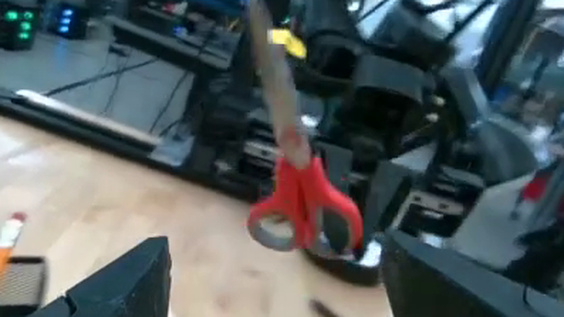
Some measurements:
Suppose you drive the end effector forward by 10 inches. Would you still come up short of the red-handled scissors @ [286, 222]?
nope
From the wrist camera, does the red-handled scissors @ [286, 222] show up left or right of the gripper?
right
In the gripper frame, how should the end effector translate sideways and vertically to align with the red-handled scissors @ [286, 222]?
0.9 inches to the right, 2.9 inches down
